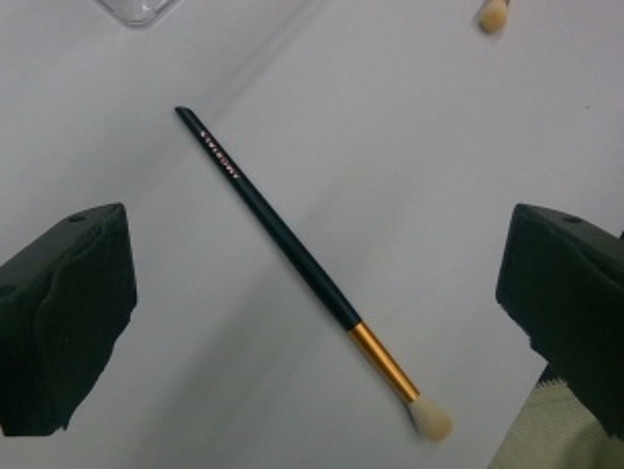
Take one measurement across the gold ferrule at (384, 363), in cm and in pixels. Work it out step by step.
Physical size ~ 3.6 cm
Opposite edges: (354, 326), (413, 399)
Size in pixels = sqrt((413 - 354)**2 + (399 - 326)**2) = 94 px
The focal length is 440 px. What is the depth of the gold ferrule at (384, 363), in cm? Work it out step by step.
Distance from the camera = focal length * physical size / size in pixels = 440 * 3.6 / 94 = 16.9 cm
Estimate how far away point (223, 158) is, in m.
0.175
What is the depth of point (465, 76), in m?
0.206
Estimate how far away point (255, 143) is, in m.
0.181
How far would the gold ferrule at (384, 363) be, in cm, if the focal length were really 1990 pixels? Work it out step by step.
Distance from the camera = focal length * physical size / size in pixels = 1990 * 3.6 / 94 = 76.2 cm
